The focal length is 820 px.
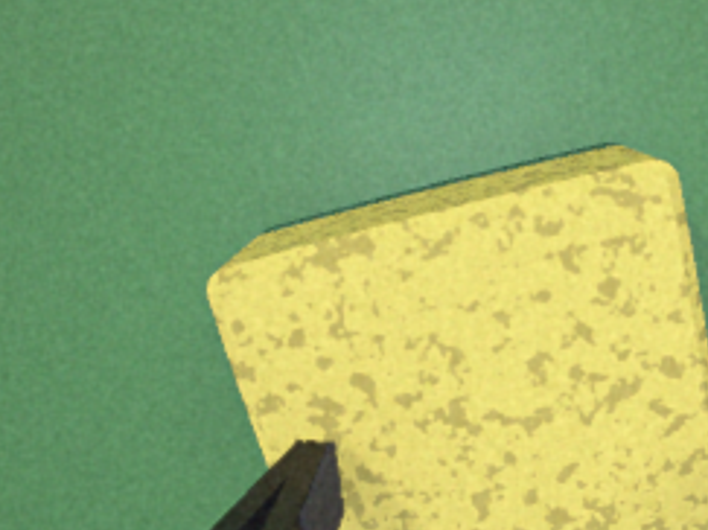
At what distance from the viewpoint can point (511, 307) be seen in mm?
101

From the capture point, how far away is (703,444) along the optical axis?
10.3 cm

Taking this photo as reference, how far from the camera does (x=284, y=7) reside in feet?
0.42

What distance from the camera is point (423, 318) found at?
103mm

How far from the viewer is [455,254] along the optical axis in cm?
10.1
